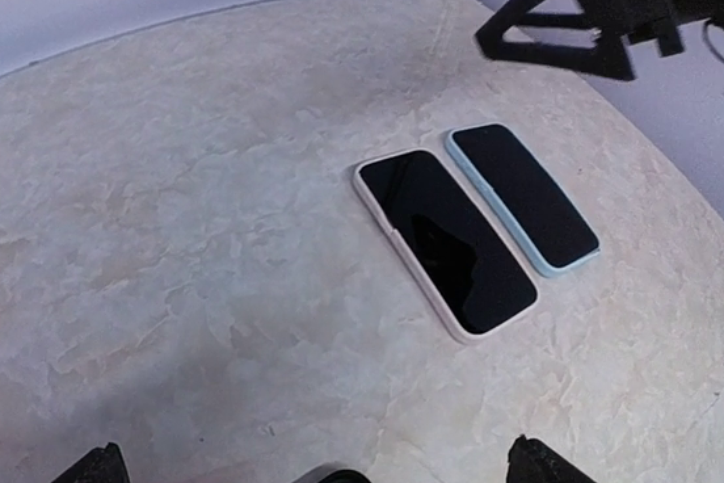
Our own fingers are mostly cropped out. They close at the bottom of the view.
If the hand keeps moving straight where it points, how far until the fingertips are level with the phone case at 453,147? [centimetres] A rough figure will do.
30 cm
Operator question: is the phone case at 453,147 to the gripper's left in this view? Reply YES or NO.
NO
